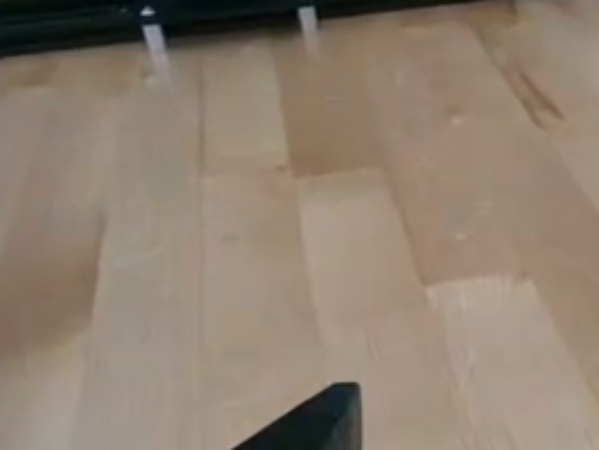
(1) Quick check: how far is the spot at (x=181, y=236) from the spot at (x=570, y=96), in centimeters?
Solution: 24.1 centimeters
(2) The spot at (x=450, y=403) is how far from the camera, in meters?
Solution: 0.261 meters
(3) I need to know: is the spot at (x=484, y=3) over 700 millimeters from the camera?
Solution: Nope
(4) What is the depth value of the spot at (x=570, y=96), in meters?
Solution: 0.428 meters
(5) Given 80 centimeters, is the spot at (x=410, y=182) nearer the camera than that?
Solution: Yep
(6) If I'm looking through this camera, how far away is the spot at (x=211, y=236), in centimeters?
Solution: 36.5 centimeters
